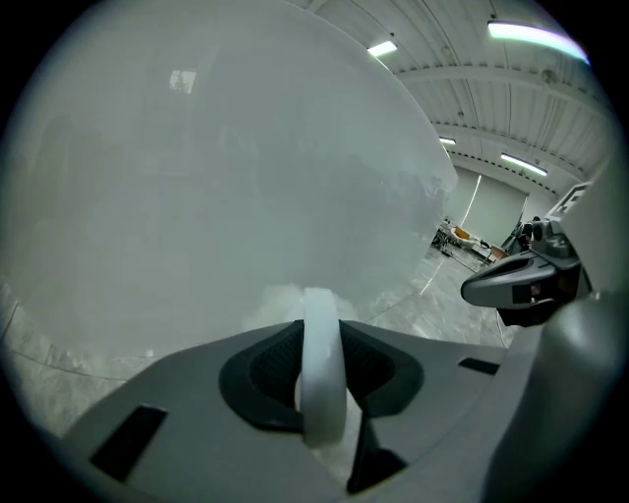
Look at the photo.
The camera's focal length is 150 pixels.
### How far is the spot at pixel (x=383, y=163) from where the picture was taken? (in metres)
0.227 metres.

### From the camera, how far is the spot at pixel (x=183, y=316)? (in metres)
0.177 metres.

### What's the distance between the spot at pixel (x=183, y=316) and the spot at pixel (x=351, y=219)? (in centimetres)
32.6 centimetres.

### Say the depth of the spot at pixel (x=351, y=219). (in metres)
0.256 metres.

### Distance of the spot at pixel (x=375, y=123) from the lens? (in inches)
7.0 inches.

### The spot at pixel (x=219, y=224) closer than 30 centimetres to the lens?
Yes.

